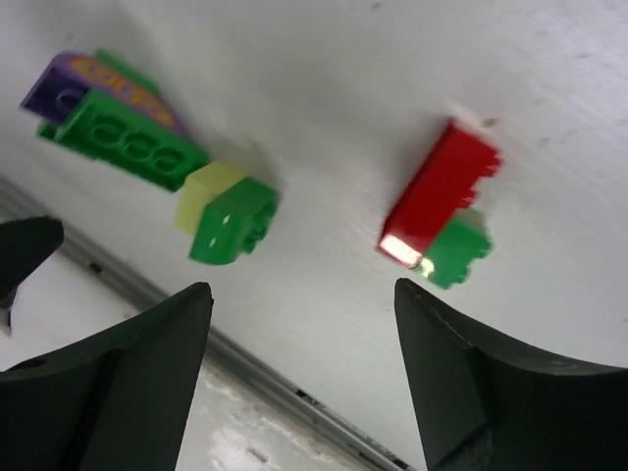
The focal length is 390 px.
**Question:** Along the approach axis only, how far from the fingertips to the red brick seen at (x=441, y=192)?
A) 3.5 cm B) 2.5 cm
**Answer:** A)

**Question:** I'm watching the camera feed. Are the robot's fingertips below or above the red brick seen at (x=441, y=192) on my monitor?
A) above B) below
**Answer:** B)

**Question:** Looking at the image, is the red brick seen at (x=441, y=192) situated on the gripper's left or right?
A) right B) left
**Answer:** A)

